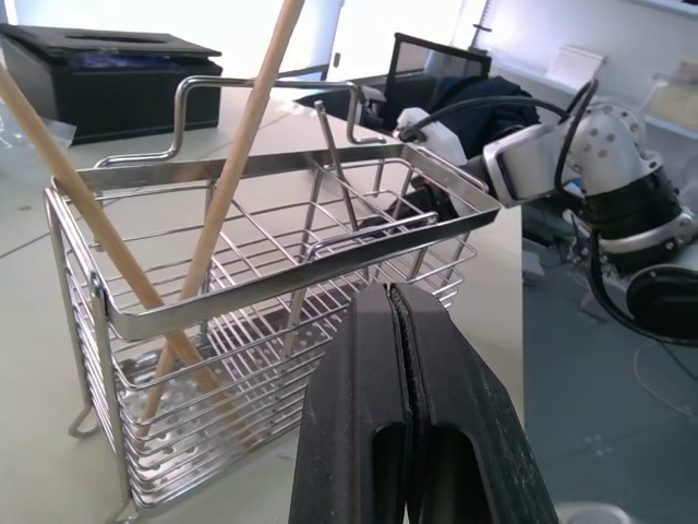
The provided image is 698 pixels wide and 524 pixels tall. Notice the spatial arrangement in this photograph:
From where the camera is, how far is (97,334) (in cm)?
13.6

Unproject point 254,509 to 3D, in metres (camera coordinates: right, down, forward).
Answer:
(-0.047, 0.126, 0.220)

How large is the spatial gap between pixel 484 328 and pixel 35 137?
0.340 meters

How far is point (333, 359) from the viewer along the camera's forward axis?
7.3 cm

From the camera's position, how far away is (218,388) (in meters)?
0.205

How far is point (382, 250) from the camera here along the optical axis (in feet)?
0.636

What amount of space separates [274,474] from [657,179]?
336mm

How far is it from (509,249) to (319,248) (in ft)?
1.324

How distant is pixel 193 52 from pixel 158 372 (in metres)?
0.497

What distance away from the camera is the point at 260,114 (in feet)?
0.596

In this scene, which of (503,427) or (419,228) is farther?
(419,228)

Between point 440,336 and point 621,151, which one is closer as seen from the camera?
point 440,336

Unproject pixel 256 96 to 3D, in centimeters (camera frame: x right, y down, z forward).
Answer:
(-3.7, -7.0, 17.8)

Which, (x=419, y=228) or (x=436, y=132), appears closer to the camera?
(x=419, y=228)

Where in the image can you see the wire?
[219,273]

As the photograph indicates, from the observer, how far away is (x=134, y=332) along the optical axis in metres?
0.128

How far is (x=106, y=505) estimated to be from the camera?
0.675 ft

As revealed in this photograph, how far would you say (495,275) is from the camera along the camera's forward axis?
453mm
